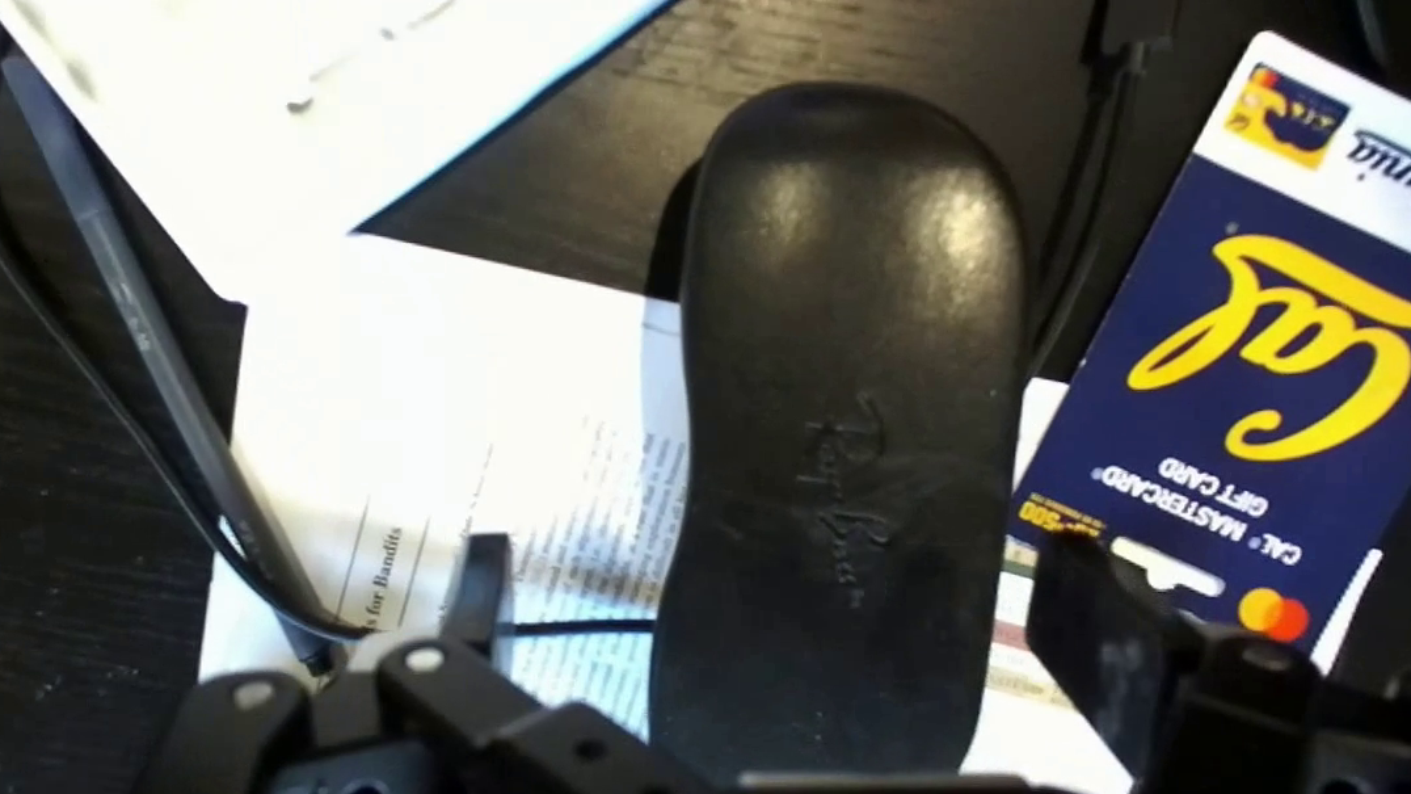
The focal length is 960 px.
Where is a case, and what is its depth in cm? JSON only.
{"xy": [841, 433], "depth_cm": 19.4}
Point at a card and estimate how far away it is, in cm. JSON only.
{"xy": [1260, 341], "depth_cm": 23.8}
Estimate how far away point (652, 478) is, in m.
0.244
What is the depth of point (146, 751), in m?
0.255
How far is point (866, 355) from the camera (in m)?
0.192
